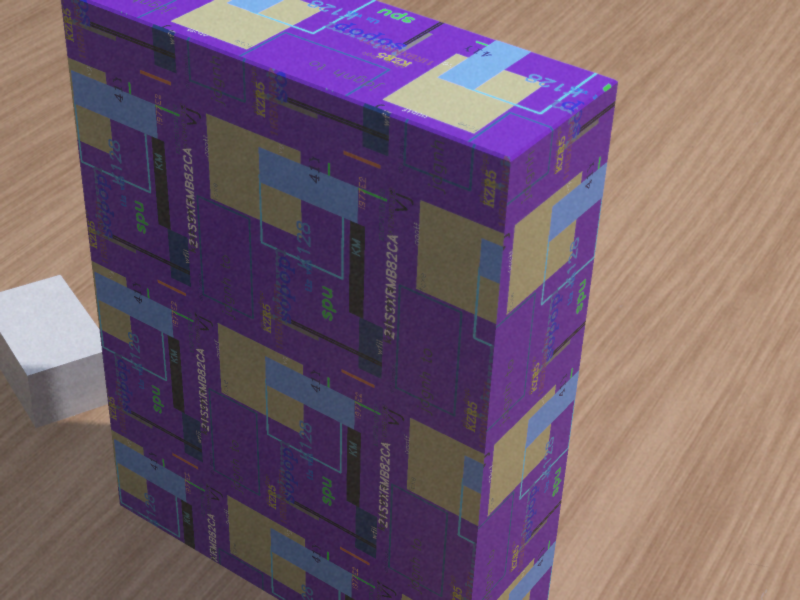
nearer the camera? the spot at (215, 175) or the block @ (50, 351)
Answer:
The spot at (215, 175).
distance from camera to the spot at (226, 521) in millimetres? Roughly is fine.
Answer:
Approximately 524 millimetres.
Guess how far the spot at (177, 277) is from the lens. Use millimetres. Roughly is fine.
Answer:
Approximately 471 millimetres.
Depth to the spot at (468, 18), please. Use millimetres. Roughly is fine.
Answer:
Approximately 951 millimetres.
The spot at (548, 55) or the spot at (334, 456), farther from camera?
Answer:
The spot at (548, 55).
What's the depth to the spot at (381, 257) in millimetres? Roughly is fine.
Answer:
Approximately 408 millimetres.
